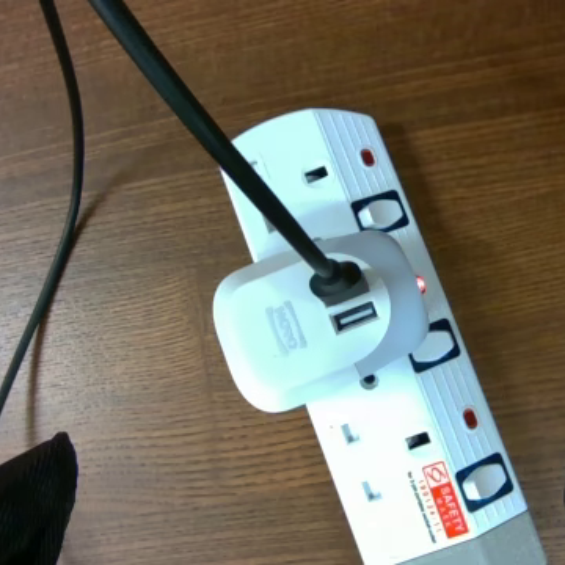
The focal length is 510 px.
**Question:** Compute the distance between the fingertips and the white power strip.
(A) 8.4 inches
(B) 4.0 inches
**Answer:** (B) 4.0 inches

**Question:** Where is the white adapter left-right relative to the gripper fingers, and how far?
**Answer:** Left: 0.3 inches

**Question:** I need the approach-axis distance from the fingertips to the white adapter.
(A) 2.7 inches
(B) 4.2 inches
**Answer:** (A) 2.7 inches

